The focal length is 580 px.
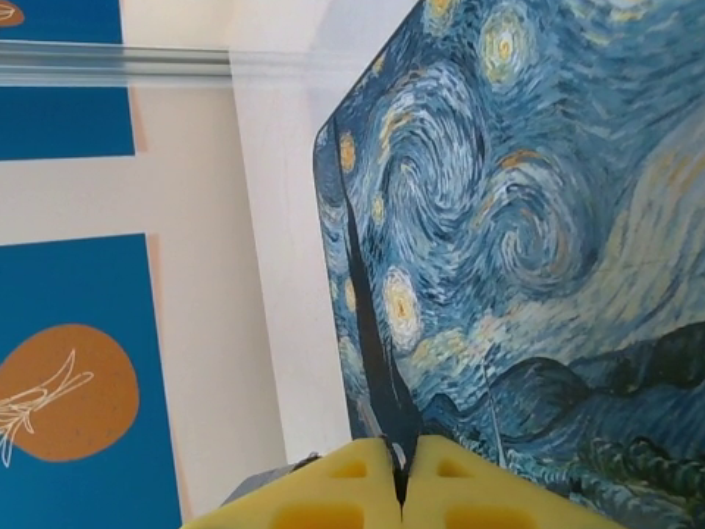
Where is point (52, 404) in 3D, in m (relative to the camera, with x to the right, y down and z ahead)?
(-0.359, 0.168, 0.715)

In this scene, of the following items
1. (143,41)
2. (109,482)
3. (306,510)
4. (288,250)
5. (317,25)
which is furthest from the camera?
(143,41)

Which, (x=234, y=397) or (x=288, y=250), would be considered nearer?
(x=288, y=250)

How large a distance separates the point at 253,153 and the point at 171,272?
0.209m

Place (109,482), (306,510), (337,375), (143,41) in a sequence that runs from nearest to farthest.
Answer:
(306,510)
(337,375)
(109,482)
(143,41)

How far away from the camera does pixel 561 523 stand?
65mm

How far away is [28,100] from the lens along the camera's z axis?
2.516ft

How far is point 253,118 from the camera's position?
66.8cm

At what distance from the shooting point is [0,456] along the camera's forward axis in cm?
69.1

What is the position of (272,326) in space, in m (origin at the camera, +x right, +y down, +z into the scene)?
(-0.094, 0.074, 0.697)

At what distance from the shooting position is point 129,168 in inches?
31.16

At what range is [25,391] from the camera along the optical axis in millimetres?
710

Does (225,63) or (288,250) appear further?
(225,63)

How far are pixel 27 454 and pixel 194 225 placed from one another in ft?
1.109

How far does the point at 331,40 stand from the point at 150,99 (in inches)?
19.52

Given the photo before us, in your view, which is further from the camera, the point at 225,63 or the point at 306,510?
the point at 225,63

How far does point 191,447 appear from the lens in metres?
0.753

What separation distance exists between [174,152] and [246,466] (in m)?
0.437

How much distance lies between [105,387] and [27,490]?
0.449 ft

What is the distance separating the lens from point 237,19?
70.0 centimetres

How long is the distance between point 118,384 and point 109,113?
1.177 feet

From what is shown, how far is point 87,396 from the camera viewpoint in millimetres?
729

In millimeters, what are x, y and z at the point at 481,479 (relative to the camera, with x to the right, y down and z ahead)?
(17, 28, 75)
